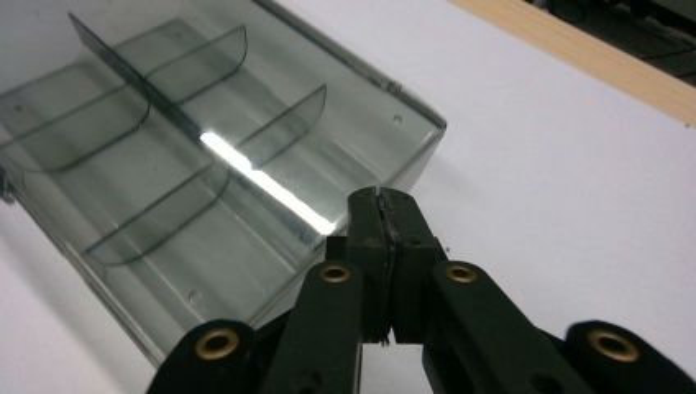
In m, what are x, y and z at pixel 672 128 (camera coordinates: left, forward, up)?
(-0.210, 0.229, 0.044)

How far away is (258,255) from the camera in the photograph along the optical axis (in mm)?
152

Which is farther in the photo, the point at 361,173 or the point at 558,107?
the point at 558,107

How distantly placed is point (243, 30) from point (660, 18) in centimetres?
203.2

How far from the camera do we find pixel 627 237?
7.17 inches

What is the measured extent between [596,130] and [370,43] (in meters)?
0.153

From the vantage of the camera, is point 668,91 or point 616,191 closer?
point 616,191

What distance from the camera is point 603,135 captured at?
0.218 m

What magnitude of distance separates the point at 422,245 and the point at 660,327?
158mm

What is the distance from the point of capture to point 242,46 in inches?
8.56

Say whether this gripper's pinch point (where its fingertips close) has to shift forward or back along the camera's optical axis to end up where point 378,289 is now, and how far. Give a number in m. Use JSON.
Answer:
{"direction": "back", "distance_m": 0.034}

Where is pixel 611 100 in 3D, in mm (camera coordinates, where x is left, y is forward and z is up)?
(-176, 236, 64)

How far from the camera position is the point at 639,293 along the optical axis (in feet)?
0.547

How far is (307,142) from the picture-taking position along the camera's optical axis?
0.186 metres

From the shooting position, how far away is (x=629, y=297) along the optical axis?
165 mm

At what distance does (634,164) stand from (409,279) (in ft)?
0.681

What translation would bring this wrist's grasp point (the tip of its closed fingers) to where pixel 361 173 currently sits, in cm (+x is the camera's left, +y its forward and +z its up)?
(0.1, 6.7, 1.8)

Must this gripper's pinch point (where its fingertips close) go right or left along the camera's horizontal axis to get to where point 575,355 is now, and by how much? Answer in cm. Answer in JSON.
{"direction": "right", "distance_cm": 2.7}

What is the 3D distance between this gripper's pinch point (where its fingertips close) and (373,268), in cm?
3.6

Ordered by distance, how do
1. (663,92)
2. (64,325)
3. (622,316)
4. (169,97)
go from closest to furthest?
(64,325) < (622,316) < (169,97) < (663,92)

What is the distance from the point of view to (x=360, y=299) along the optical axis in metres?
0.064

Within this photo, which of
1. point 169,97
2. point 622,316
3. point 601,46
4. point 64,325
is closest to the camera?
point 64,325

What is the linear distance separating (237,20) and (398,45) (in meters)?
0.106

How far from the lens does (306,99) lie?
0.660 feet

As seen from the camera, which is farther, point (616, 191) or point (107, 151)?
point (616, 191)

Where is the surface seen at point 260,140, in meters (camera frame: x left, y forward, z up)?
(0.044, 0.182, 0.029)

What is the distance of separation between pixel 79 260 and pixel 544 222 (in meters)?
0.211
